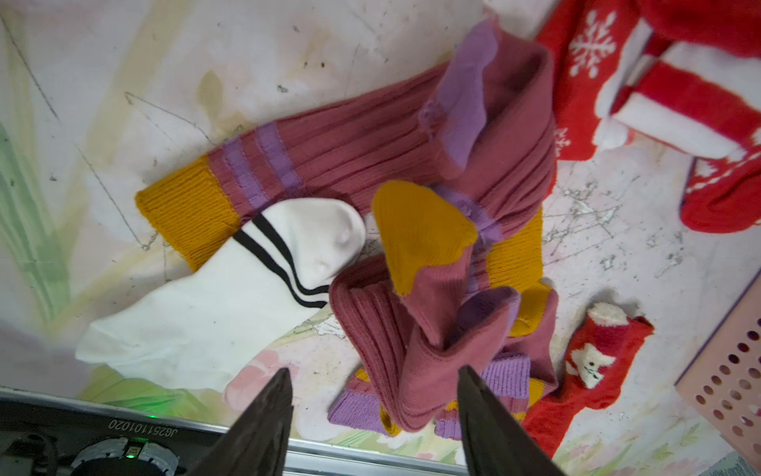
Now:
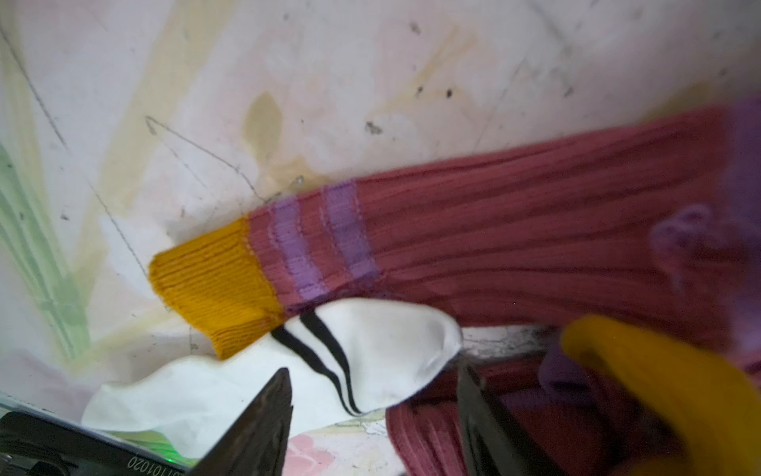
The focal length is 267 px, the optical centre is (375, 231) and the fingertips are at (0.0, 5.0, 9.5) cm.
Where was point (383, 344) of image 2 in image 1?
[310, 228]
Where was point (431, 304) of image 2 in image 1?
[337, 198]
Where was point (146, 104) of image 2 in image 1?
[125, 83]
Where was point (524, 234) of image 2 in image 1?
[376, 140]
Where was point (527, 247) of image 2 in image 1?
[379, 148]
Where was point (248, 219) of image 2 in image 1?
[207, 155]
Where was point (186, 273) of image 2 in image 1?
[166, 197]
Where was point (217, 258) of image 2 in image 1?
[188, 182]
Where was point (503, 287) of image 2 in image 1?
[375, 179]
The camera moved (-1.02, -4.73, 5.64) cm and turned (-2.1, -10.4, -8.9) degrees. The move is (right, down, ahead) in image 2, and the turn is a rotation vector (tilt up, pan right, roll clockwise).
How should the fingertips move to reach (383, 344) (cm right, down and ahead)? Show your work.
Match in image 1: (310, 228)
Lens distortion: small
Without the rotation = (310, 228) rotated by (2.1, 10.4, 8.9) degrees = (361, 212)
Parallax in y = 212 − 344 = -132 px
Pixels from centre = 212 − 231 = -19 px
Depth = (focal length × move down − pixels from centre × move ahead) ÷ parallax = (267 × (-4.73) − (-19) × 5.64) ÷ (-132) = (-1262.91 − (-107.16)) ÷ (-132) = -1155.75 ÷ (-132) = 8.8 cm
Right of the camera ≈ 0.3 cm
Down from the camera ≈ 3.4 cm
From the fingertips = (right, down, depth) − fingertips = (0.3, 3.4, 8.8) − (0.0, 5.0, 9.5) = (0.3, -1.6, -0.7) cm
Between the fingers? no
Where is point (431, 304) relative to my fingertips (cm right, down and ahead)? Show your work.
Match in image 1: (337, 198)
Lens distortion: small
Without the rotation = (337, 198) rotated by (2.1, 10.4, 8.9) degrees = (392, 187)
Parallax in y = 187 − 304 = -117 px
Pixels from centre = 187 − 231 = -44 px
Depth = (focal length × move down − pixels from centre × move ahead) ÷ parallax = (267 × (-4.73) − (-44) × 5.64) ÷ (-117) = (-1262.91 − (-248.16)) ÷ (-117) = -1014.75 ÷ (-117) = 8.7 cm
Right of the camera ≈ 1.8 cm
Down from the camera ≈ 2.2 cm
From the fingertips = (right, down, depth) − fingertips = (1.8, 2.2, 8.7) − (0.0, 5.0, 9.5) = (1.8, -2.8, -0.8) cm
Between the fingers? no
